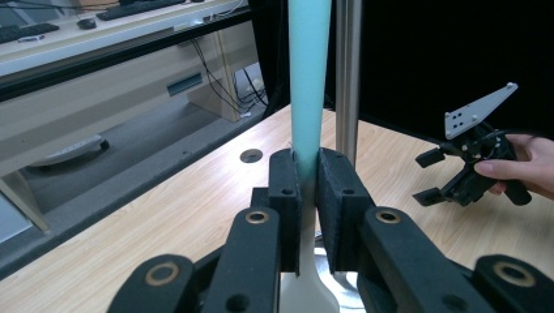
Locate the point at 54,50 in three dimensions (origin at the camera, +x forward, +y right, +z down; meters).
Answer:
(1.069, -0.848, -0.406)

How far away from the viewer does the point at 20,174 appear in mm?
1552

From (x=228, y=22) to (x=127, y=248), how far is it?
1.151 metres

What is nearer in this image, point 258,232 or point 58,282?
point 258,232

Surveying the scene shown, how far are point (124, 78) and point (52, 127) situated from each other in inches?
14.36

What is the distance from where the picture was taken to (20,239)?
1.243 m

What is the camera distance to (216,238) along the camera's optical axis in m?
0.446

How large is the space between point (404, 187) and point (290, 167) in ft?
1.492

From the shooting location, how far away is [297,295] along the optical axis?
144 mm

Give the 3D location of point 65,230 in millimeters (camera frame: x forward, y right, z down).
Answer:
(1296, -974, 339)

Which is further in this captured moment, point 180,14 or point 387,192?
point 180,14

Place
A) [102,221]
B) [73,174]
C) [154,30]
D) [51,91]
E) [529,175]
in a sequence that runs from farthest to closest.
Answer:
[73,174] > [154,30] > [51,91] > [102,221] > [529,175]

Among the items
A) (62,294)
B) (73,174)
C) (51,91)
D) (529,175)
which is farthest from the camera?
(73,174)

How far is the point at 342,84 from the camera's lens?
0.692ft

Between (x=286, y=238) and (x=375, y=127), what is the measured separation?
60.3cm

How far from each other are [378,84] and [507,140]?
722 millimetres

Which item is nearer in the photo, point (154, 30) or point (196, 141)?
point (154, 30)

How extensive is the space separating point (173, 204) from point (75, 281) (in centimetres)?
17.6

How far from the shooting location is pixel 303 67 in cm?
8.1

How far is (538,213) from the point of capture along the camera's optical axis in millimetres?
417

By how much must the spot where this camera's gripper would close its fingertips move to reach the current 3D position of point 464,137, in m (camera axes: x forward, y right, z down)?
(0.241, 0.226, -0.032)

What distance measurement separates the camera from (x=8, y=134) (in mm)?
1092

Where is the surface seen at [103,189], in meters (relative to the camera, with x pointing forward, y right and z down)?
(1.499, -0.923, 0.176)

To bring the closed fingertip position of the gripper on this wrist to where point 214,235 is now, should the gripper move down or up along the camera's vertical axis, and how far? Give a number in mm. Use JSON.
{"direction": "down", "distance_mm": 117}

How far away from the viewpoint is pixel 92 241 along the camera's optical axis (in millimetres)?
462

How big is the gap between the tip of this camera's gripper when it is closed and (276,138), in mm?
535

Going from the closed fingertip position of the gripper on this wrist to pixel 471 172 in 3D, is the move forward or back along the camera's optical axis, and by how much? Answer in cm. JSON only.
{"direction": "forward", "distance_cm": 25.0}
